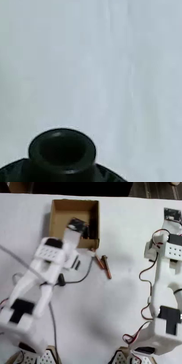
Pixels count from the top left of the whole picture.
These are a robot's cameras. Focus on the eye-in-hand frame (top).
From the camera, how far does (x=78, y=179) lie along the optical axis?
117 millimetres

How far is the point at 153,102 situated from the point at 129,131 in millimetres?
19

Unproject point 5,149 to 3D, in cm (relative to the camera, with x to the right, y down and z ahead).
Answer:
(-4.4, 3.1, 20.5)

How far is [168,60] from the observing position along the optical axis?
0.20m

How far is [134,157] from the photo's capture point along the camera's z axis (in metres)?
0.21

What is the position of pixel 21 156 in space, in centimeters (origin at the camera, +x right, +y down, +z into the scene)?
(-3.6, 3.4, 20.6)

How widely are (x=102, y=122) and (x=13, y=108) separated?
46 mm

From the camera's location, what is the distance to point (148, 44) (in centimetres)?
20.5

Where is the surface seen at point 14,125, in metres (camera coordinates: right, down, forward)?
(-0.040, 0.018, 0.205)

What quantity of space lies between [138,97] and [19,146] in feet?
0.22

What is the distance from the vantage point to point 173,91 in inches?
8.09

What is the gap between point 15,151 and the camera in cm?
20.5

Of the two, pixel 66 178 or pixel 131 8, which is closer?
pixel 66 178

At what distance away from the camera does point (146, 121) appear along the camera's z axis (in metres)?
0.21

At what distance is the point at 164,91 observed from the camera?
0.674ft

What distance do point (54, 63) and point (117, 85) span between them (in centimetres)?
3.4

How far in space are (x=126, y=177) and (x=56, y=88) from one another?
0.06 meters

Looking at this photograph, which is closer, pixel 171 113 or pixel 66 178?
pixel 66 178

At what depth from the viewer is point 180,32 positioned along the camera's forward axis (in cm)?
20.5
